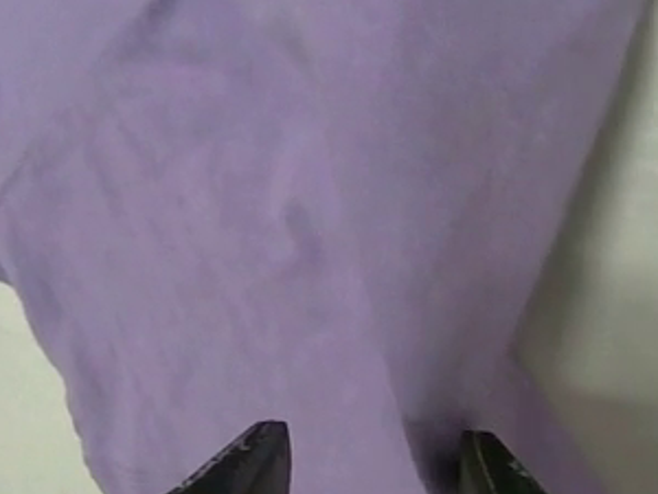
The distance between the lens and the spot at pixel (x=273, y=312) is 20.4cm.
Seen from the camera, the spot at pixel (x=389, y=64) lies at a depth of 14.5cm.
In the comparison between the spot at pixel (x=167, y=69) and the spot at pixel (x=163, y=328), the closer to the camera is the spot at pixel (x=167, y=69).
Of the spot at pixel (x=316, y=468) and the spot at pixel (x=44, y=442), the one farther from the camera is the spot at pixel (x=44, y=442).
